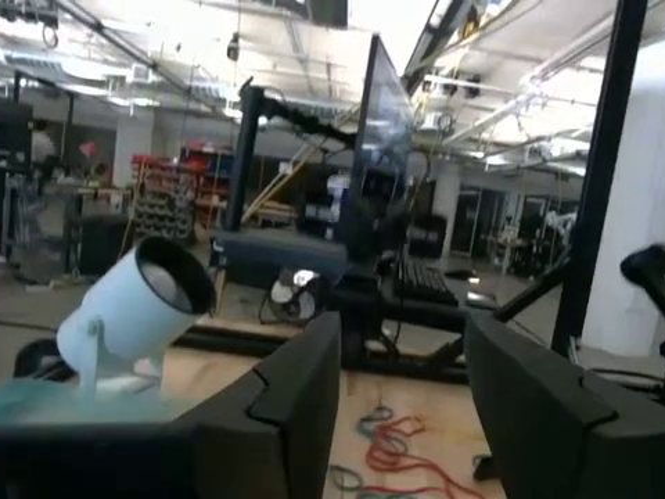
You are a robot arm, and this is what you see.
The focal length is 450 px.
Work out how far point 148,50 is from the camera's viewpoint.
Roughly 446.3 cm.

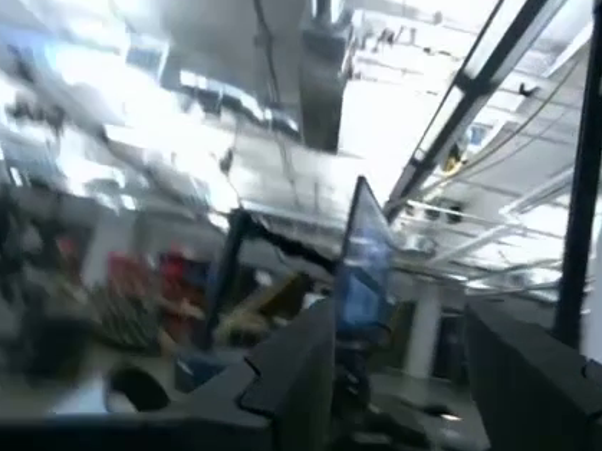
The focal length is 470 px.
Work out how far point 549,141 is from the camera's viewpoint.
Roughly 322.9 cm.

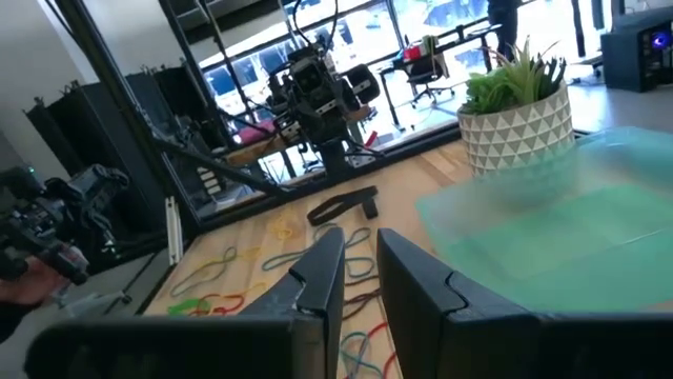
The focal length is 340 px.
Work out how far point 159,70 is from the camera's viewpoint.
Roughly 371.1 cm.

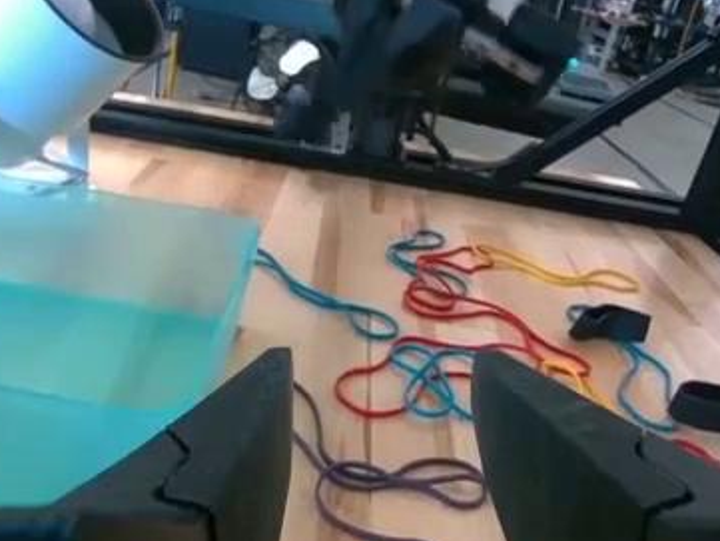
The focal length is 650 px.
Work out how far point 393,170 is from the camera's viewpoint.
Roughly 68.6 cm.

